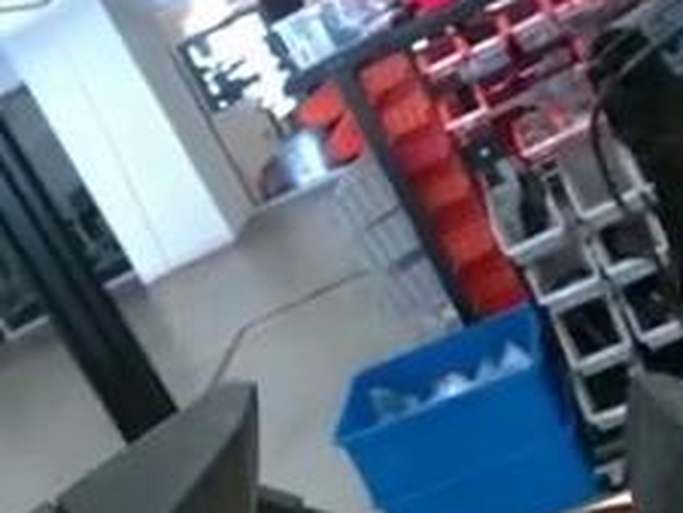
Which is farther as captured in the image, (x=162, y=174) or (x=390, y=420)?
(x=162, y=174)

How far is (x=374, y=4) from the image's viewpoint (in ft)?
8.970

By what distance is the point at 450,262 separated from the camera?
282.8 centimetres

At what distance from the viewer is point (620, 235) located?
2.299 metres

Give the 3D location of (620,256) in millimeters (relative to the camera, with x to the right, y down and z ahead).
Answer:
(655, -1, 2291)

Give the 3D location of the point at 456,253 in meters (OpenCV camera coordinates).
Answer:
(0.334, -0.010, 2.831)

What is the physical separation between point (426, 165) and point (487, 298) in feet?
1.412

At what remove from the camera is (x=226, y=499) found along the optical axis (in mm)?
87

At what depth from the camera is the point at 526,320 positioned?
2564mm

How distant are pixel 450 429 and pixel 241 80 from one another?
3475 mm

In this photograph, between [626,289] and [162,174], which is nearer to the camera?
[626,289]

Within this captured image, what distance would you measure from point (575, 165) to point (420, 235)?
588mm

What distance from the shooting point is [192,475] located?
79 mm

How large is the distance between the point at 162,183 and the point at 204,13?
0.970m

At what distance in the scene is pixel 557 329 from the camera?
2.374 m

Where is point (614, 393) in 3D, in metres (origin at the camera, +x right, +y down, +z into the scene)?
(0.656, 0.327, 2.349)

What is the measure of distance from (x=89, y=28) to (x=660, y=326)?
4.002m

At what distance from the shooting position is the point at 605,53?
52.6cm

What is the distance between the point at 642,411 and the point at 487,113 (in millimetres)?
2356

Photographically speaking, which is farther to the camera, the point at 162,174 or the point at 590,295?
the point at 162,174

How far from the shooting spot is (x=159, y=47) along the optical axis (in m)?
5.375
